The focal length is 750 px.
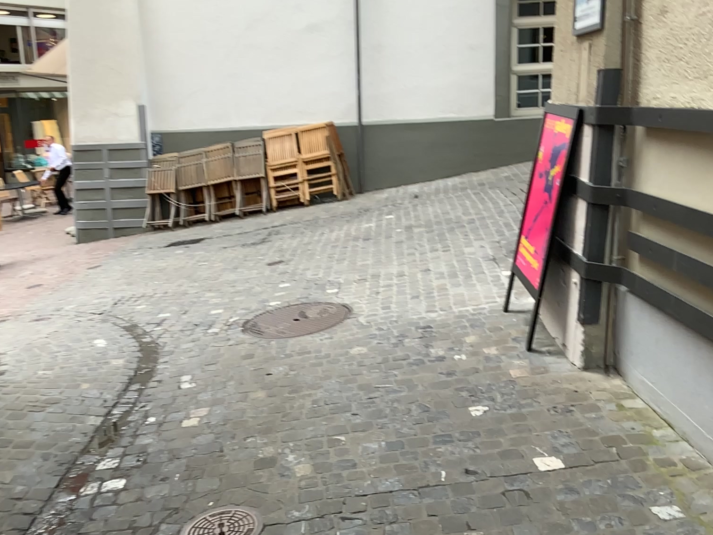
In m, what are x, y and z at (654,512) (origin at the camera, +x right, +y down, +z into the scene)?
(0.96, 0.79, 2.47)

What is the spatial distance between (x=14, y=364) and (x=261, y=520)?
7.97 feet

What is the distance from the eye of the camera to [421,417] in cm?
328

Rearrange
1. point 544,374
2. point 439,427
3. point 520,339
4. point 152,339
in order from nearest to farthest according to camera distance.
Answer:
point 439,427, point 544,374, point 520,339, point 152,339

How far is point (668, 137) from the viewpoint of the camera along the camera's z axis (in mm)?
2854

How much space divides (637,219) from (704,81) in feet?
2.16

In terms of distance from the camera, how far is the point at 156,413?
364cm

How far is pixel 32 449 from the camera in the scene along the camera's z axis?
332cm

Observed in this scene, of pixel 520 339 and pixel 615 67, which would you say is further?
pixel 520 339

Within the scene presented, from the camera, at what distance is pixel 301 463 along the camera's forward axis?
9.91 ft

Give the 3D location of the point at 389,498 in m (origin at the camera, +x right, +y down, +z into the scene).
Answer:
(0.12, 0.83, 2.71)

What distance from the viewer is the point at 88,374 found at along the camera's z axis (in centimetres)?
421

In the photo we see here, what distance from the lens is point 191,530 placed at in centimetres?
265

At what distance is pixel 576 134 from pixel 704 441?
1.43m

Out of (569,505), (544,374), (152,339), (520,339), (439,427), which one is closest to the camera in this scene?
(569,505)

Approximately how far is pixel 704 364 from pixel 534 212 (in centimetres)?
143

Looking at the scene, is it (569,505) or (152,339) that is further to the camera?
(152,339)

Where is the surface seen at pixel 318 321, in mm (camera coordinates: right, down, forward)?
(-233, 334, 4626)

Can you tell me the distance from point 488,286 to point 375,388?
1.51 meters

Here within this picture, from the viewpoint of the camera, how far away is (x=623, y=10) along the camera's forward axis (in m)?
3.18

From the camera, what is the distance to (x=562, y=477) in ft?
8.90

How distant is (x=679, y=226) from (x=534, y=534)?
4.04ft

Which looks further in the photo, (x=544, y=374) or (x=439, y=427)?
(x=544, y=374)
